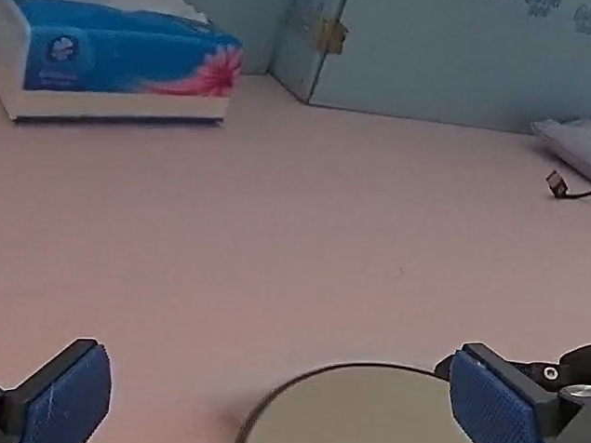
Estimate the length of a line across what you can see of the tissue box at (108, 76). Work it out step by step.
Actual size ≈ 7.1 cm
Endpoints: (103, 118), (118, 9)
Size in the image = √((118 − 103)² + (118 − 9)²) = 110 px
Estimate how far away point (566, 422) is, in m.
0.097
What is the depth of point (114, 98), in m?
0.429
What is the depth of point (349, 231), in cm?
41.6
